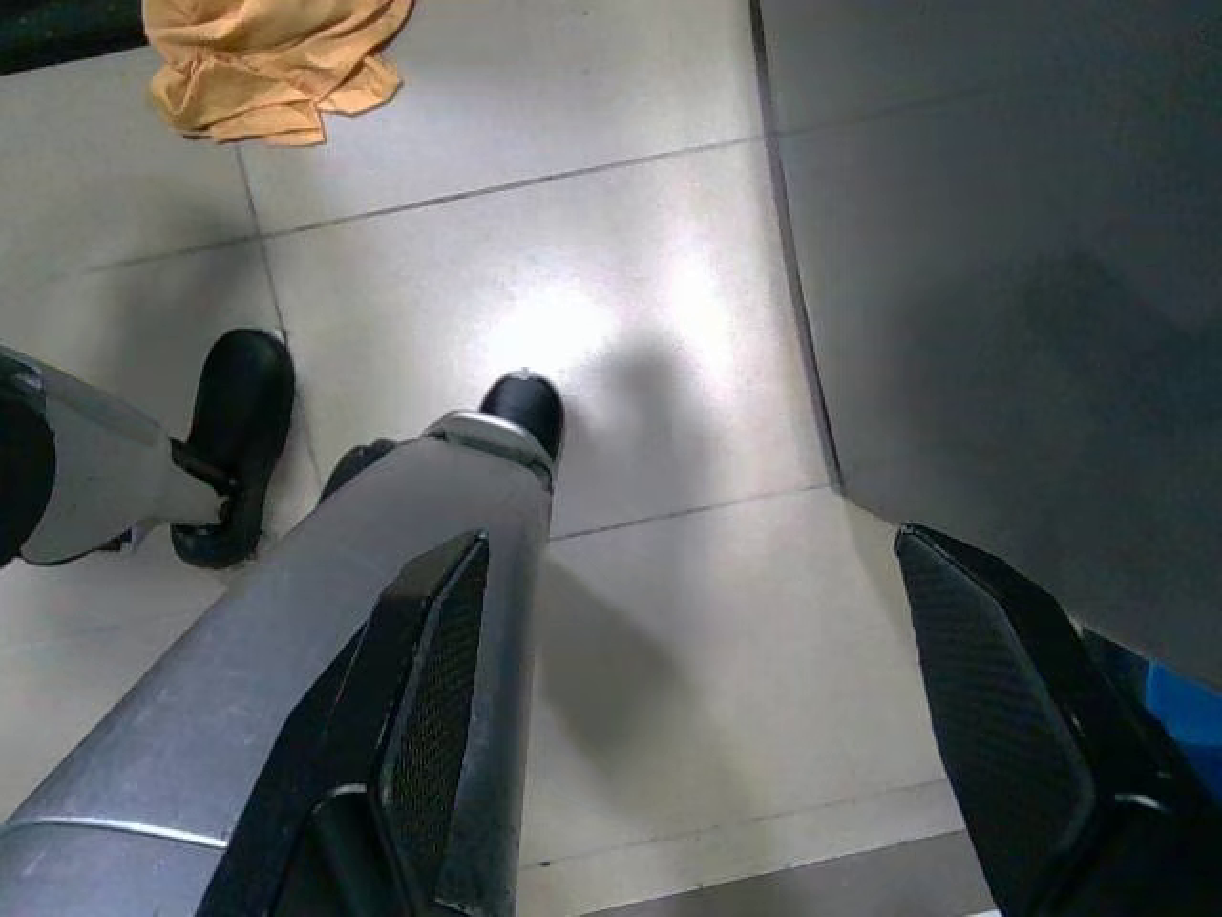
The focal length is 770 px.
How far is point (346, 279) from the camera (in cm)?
61.1
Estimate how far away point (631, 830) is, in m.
0.675
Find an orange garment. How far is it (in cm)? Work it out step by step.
Pixel: (256, 67)
Opposite edges: (157, 72), (396, 72)
Apparent size = 396 - 157 = 239 px
Actual size ≈ 16.7 cm
Depth = focal length × actual size / apparent size = 770 × 16.7 / 239 = 53.8 cm
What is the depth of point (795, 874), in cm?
67.7
